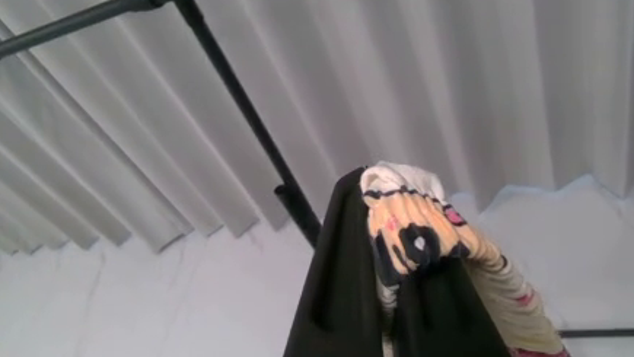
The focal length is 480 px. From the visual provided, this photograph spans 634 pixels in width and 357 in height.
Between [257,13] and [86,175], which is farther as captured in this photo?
[86,175]

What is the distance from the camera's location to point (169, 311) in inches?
70.12

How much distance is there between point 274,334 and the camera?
1.533 m

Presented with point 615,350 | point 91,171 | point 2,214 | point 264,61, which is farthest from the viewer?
point 2,214

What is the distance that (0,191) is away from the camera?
208.2cm

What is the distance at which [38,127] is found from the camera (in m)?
1.677

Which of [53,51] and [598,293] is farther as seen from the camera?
[53,51]

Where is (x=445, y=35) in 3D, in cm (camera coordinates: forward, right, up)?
(120.2, 32.8, 36.2)

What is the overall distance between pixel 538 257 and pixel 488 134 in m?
0.393

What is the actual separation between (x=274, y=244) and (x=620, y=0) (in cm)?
131.1

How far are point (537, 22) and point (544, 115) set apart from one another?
0.283 meters

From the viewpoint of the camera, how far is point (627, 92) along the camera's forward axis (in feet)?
3.799

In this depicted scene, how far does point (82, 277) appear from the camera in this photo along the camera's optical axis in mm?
2112

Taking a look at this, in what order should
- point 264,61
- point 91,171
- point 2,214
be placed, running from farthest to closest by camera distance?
point 2,214
point 91,171
point 264,61

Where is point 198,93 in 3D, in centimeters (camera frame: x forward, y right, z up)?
(149.3, -36.4, 26.1)

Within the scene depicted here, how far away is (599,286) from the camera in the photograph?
1.234m

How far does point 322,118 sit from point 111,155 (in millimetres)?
861

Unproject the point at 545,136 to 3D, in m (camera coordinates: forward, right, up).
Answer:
(1.346, 0.665, 0.121)

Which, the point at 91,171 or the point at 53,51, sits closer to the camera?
the point at 53,51

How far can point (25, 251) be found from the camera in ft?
7.936

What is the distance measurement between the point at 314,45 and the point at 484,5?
44.9cm

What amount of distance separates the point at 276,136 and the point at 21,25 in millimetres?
793

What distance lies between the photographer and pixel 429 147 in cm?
149.6
